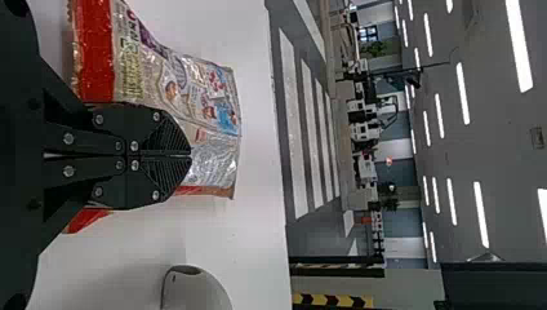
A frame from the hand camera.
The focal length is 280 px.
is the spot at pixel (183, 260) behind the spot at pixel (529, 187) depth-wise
no
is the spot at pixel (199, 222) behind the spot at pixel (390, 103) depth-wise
no
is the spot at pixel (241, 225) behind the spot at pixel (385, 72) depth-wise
no
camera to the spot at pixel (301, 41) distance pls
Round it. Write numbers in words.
four hundred thirty-one centimetres
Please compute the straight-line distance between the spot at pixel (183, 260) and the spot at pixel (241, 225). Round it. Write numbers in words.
thirteen centimetres
